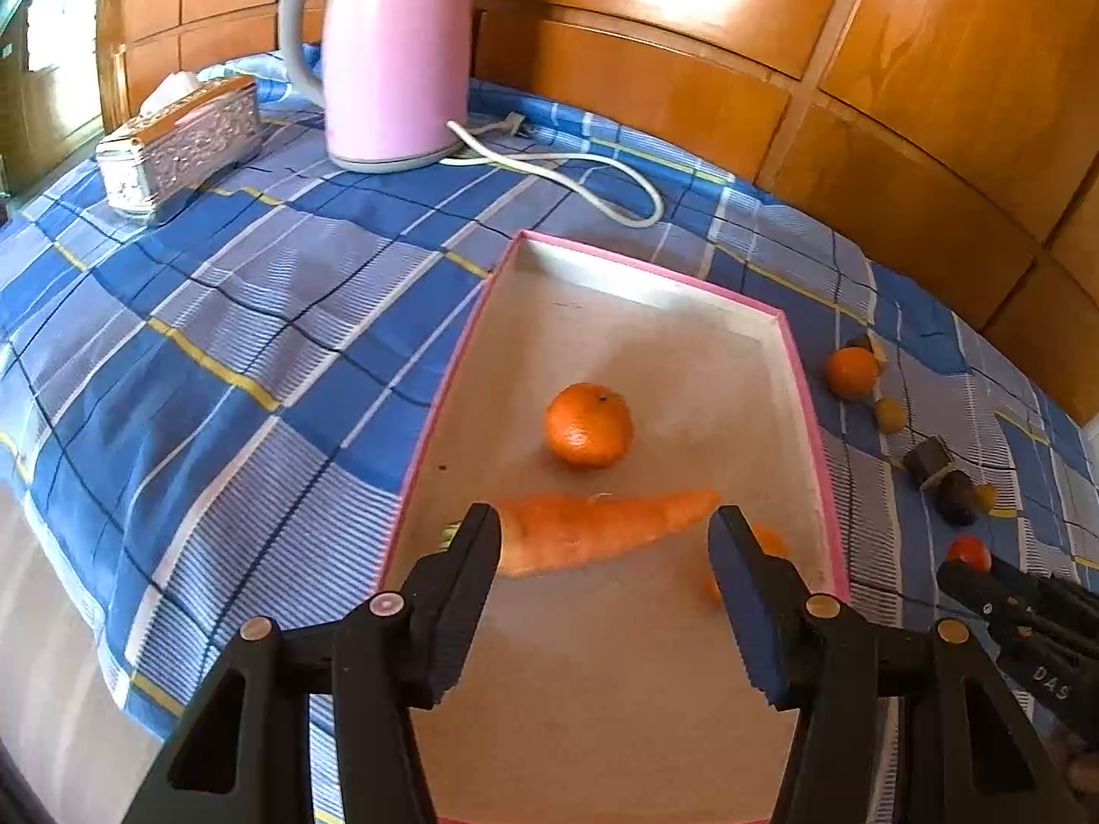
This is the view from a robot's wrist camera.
Which direction should a lid resting on the orange at (587, 425) be shifted in the image to cover the pink kettle instead, left or right?

left

If you read the image row by row starting at the bottom edge, which of the pink kettle or the orange at (587, 425) comes up first?

the orange

Cutting a strip off one side of this photo to lose the orange at (587, 425) but keep the pink kettle, which side should I cut, left or right?

right

If the camera were focused on the carrot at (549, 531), would switching to the pink kettle mean focusing nearer?

no

